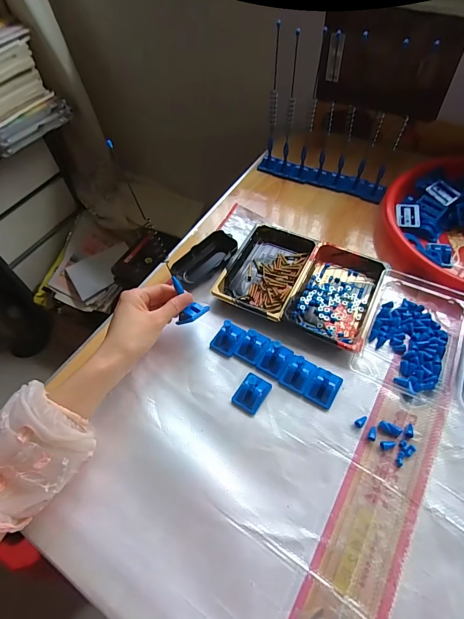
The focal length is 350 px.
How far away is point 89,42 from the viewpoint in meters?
0.937

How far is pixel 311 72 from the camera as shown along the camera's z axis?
1.777ft

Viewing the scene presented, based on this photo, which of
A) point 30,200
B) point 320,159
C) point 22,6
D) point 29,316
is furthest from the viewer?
point 29,316

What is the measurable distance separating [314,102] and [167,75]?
67.4 centimetres

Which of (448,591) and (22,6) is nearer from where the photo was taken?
(448,591)

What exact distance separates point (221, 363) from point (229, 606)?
0.803ft

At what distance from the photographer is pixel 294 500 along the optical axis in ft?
1.201

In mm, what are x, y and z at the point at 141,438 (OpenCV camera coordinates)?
(-106, 151, 405)

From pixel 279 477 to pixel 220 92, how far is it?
3.653 ft

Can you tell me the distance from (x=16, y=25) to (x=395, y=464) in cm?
117.0

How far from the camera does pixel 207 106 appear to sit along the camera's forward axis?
1.110m

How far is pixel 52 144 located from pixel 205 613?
50.80 inches

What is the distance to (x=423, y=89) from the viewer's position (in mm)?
616

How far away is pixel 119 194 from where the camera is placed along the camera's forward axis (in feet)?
3.834

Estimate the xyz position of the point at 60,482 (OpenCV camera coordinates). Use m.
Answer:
(-0.166, 0.167, 0.335)

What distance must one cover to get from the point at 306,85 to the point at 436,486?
58.5 cm

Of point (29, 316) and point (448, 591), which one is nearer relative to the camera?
point (448, 591)

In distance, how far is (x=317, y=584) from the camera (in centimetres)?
32.4

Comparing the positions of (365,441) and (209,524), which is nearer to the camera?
(209,524)

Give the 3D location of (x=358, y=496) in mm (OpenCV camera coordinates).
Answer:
(132, 196, 364)

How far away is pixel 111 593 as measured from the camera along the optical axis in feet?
1.081

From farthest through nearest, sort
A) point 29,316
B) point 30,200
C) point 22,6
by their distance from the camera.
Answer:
1. point 29,316
2. point 30,200
3. point 22,6

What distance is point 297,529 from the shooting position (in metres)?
0.350
